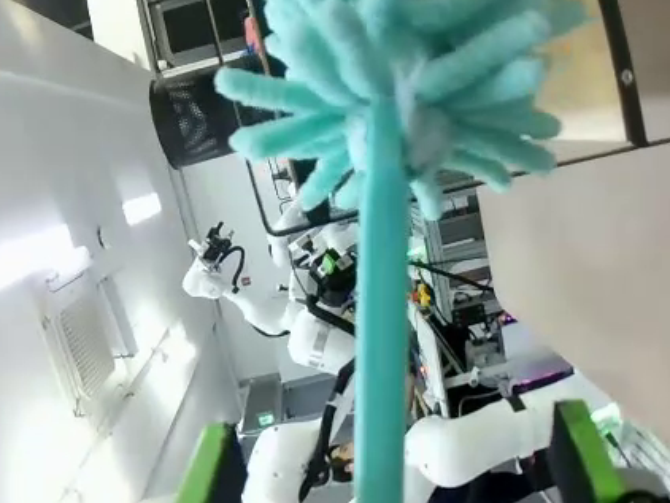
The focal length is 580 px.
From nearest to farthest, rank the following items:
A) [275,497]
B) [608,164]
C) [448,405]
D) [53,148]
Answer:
1. [608,164]
2. [275,497]
3. [448,405]
4. [53,148]

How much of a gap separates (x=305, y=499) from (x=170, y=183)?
16.091 feet

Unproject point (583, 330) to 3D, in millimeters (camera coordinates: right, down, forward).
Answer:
(339, 107, 732)

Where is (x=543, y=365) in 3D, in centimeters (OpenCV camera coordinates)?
(87.7, 47.5, 228.2)

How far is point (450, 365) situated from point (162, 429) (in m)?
2.304

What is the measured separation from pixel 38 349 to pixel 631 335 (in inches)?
101.14

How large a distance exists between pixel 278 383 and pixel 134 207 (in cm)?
242.6

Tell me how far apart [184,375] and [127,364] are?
1127 millimetres

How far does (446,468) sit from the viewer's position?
879mm

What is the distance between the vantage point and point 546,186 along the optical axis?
74.8 centimetres

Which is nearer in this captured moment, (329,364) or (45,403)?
(329,364)

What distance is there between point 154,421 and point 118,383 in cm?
52.9

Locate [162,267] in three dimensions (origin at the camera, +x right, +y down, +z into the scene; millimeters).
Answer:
(-1439, 130, 4678)

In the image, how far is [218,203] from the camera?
582.8cm

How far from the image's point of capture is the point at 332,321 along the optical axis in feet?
3.466

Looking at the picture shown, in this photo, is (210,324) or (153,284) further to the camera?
(210,324)

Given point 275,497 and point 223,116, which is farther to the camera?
point 275,497

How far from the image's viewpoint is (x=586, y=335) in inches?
28.70

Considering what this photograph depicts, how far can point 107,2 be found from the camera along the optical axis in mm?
5081

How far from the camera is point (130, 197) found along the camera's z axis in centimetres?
425.5

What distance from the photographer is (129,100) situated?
470.4cm

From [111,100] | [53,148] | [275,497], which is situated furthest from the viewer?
[111,100]

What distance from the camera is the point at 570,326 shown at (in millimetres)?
776
